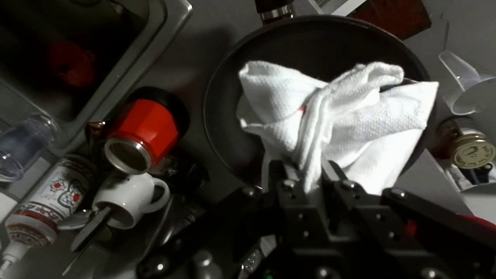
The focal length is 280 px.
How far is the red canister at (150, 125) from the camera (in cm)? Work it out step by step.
True size ≈ 14.6 cm
Edge pixels: (122, 171), (170, 94)
Apparent size = √((170 - 122)² + (171 - 94)²) = 91 px
Depth = focal length × true size / apparent size = 280 × 14.6 / 91 = 44.9 cm
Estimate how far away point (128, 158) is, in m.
0.44
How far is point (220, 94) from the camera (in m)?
0.41
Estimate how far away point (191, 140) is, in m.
0.54
